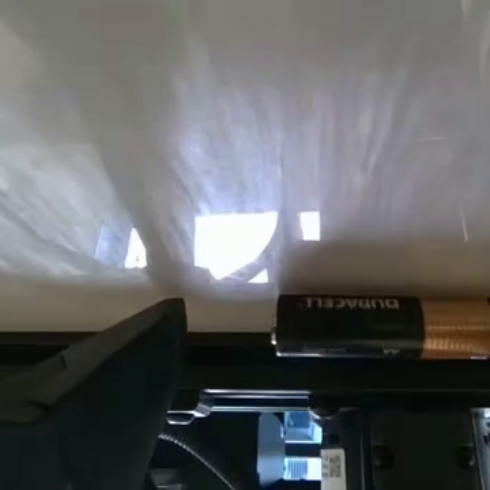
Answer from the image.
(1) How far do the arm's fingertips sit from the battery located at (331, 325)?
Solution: Roughly 8 millimetres.
